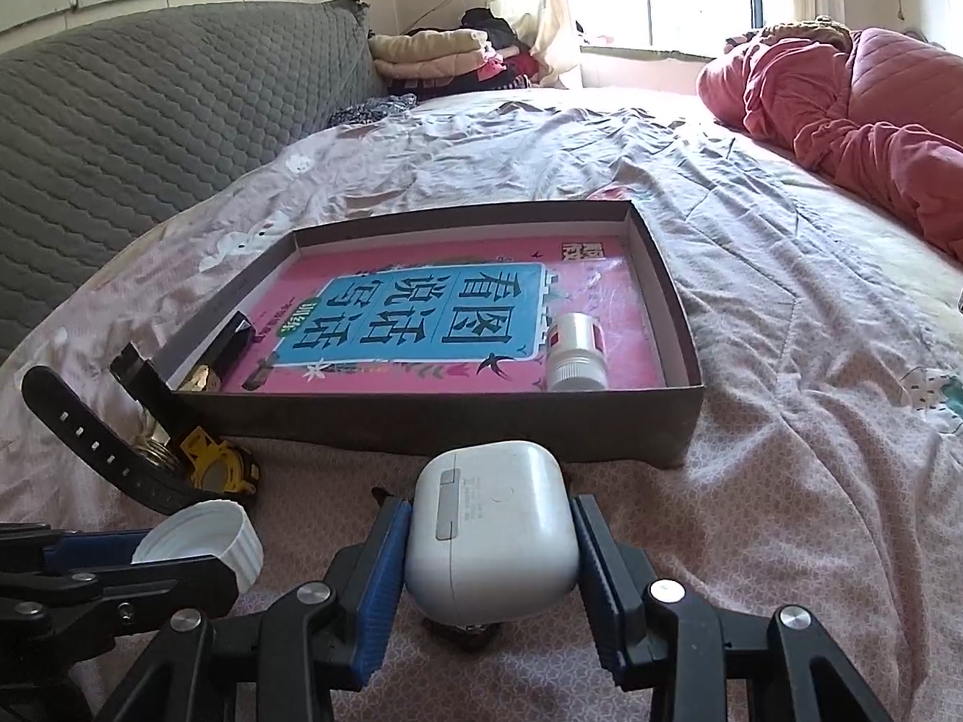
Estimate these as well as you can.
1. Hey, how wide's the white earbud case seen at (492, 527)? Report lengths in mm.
Around 41 mm across.
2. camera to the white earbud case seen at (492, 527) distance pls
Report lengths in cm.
10.2 cm from the camera.
